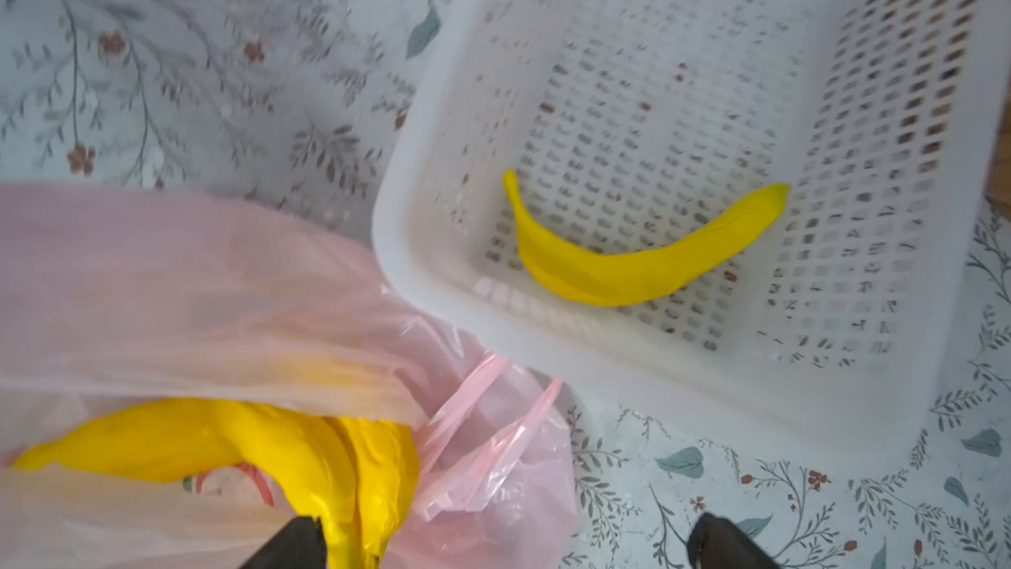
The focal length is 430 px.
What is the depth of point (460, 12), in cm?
20.2
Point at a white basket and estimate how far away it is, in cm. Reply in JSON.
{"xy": [664, 63], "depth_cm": 31.7}
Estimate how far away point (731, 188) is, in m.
0.316
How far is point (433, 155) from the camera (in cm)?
20.7
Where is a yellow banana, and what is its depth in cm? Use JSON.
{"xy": [590, 278], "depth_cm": 28.1}
